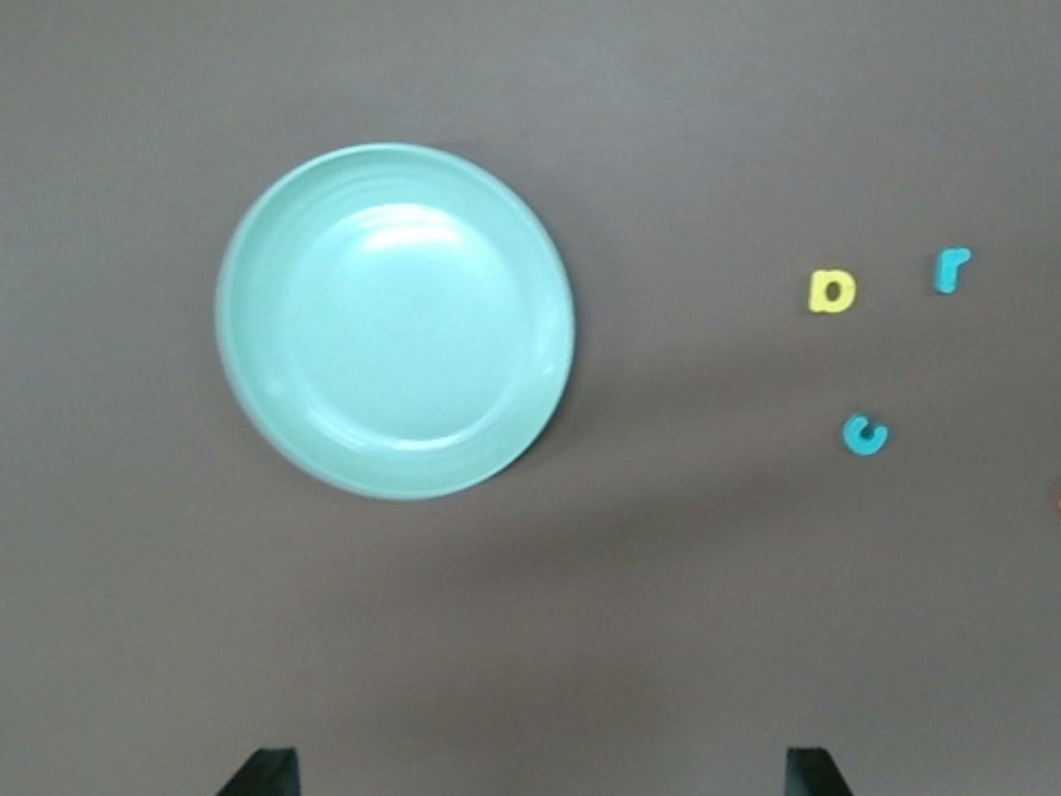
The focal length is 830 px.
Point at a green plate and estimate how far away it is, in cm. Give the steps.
Location: (399, 323)
Edges: (217, 321), (574, 321)
Apparent size = 574 - 217 = 357 px
Physical size ~ 20.0 cm
Depth = focal length * physical size / apparent size = 830 * 20.0 / 357 = 46.5 cm
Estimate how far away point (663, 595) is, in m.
0.534
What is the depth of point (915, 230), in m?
0.476
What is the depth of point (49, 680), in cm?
54.6
